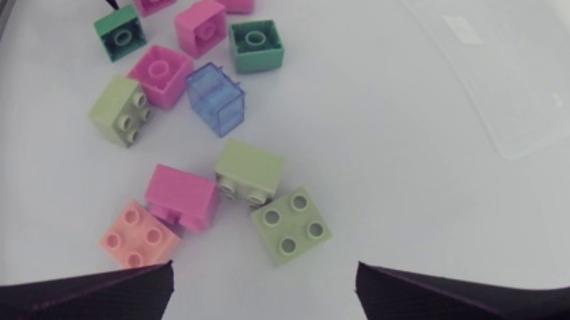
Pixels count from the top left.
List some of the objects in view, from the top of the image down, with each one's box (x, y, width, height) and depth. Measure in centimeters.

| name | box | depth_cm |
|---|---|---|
| light green toy block | [228, 20, 57, 53] | 18.5 |
| pink toy block | [128, 45, 66, 63] | 18.0 |
| translucent blue toy block | [186, 62, 58, 75] | 16.0 |
| light green toy block | [90, 76, 62, 72] | 15.3 |
| light green toy block | [216, 140, 69, 66] | 15.0 |
| pink toy block | [145, 164, 75, 68] | 14.1 |
| light green toy block | [251, 187, 80, 77] | 15.4 |
| pink toy block | [100, 201, 80, 67] | 14.6 |

